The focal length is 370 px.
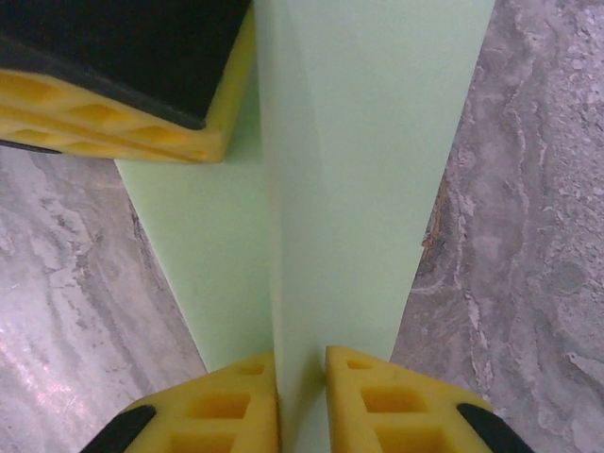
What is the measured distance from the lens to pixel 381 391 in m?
0.071

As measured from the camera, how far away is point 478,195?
0.117m

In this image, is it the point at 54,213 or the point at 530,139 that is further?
the point at 530,139

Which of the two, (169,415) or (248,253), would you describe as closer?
(169,415)

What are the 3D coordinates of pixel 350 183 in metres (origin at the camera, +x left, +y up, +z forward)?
(-0.014, 0.013, 0.111)

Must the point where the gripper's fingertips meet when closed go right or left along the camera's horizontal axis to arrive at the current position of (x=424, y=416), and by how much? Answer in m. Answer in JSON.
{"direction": "right", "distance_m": 0.019}

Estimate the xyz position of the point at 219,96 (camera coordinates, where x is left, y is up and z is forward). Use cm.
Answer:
(1.5, 2.3, 6.6)

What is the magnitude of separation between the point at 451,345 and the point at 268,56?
0.336ft

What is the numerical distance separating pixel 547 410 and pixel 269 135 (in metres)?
0.118

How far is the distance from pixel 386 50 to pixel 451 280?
0.250 feet

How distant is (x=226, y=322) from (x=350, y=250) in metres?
0.040

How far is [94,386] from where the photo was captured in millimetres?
95

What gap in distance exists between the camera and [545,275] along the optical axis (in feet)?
0.384

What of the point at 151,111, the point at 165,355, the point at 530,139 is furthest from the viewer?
the point at 530,139

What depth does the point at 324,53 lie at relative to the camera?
0.377 ft

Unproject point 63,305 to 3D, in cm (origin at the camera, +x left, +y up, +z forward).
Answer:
(6.3, -2.1, 9.6)

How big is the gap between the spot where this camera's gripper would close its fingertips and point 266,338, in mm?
14

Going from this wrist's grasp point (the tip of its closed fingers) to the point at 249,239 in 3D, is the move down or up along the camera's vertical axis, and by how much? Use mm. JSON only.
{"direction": "up", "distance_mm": 32}

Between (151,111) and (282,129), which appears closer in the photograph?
(151,111)

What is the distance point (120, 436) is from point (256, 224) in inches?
2.38

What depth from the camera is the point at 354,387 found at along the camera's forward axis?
7.0 cm

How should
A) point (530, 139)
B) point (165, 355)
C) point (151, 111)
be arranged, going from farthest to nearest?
point (530, 139) → point (165, 355) → point (151, 111)

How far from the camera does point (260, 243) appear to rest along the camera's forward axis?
0.104 m

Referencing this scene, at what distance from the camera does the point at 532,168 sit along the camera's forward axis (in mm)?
121

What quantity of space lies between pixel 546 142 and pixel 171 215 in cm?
12.4

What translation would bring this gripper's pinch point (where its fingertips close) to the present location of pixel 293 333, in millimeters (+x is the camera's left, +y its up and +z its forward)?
(4, 6, 7)

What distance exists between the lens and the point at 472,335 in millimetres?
111
